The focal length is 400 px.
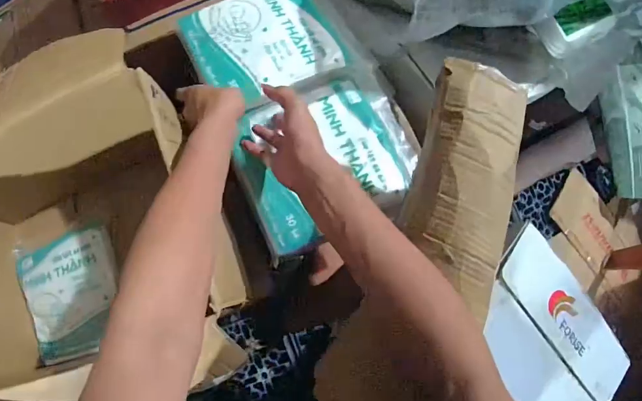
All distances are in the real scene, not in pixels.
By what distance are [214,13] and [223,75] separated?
121mm

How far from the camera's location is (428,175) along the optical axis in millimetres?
414

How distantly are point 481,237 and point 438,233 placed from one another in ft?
0.151

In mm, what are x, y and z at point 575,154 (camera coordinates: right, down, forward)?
(689, -133, 912)

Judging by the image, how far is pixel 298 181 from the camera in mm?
410

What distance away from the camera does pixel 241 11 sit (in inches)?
22.21

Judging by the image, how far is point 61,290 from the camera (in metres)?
0.563

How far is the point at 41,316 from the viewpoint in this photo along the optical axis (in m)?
0.549

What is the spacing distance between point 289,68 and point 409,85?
227 millimetres

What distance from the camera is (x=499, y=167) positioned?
380mm

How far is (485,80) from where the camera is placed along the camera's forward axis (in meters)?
0.402

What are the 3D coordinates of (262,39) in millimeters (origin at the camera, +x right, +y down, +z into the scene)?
(-76, -238, 554)

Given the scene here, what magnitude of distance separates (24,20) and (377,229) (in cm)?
82.6

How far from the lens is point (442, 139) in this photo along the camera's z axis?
404mm

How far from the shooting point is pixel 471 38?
2.242ft

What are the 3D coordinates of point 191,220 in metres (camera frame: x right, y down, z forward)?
(-0.104, 0.016, 0.311)
